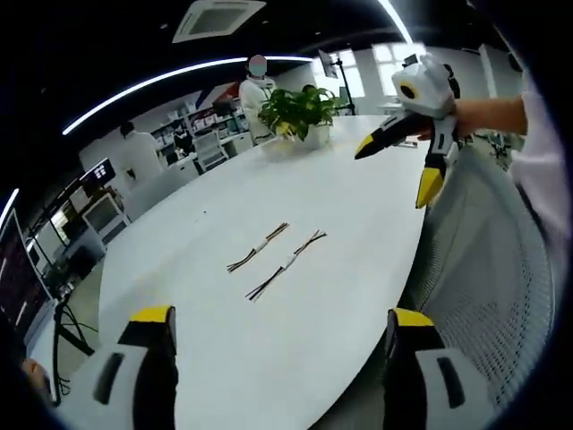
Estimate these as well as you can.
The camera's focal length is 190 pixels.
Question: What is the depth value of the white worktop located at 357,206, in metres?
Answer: 0.396 m

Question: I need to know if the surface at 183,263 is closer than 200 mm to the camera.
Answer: Nope

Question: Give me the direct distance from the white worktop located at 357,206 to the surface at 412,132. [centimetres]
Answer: 20.9 cm

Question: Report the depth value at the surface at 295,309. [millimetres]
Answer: 242 mm

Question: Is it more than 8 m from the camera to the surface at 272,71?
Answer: Nope

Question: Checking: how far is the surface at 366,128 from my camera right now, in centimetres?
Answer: 103.4 cm

